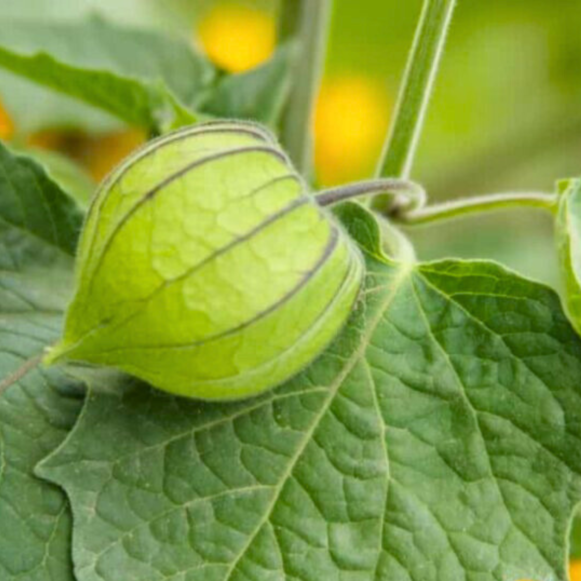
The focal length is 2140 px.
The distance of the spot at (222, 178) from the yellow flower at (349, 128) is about 0.205 m.
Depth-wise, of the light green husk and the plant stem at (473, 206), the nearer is the light green husk.
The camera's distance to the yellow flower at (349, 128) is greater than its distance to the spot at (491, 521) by 0.185 m.
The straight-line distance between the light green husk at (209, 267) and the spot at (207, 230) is 0.005 m.
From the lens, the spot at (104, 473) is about 0.285 m away.
